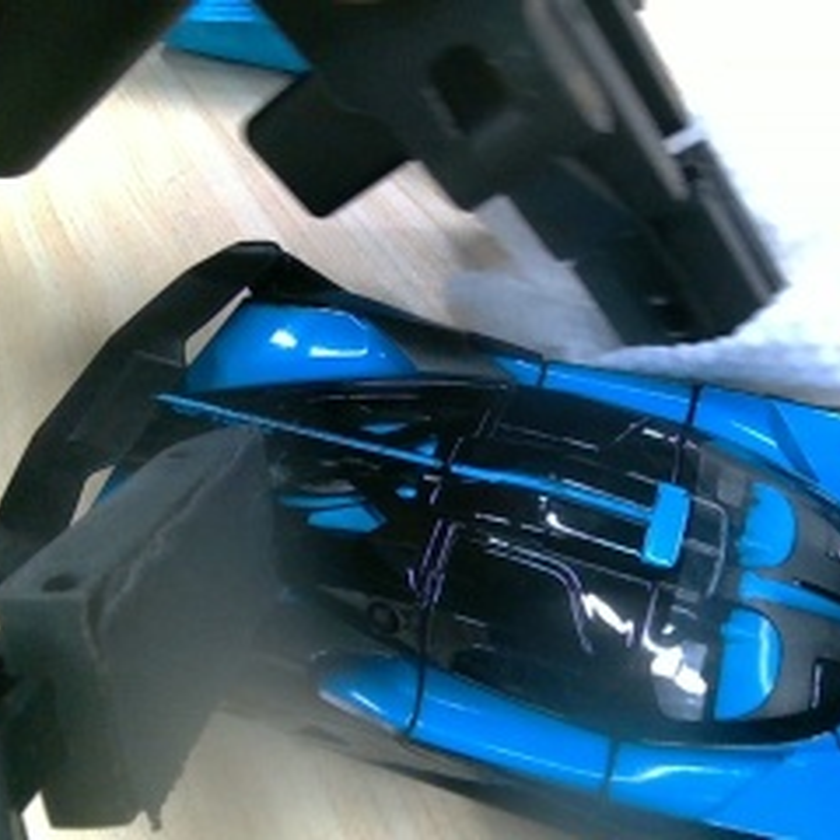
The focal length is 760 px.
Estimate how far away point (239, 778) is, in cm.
11.1
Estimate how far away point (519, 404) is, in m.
0.11
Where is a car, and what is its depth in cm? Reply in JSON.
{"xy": [589, 617], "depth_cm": 9.1}
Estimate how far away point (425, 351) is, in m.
0.12
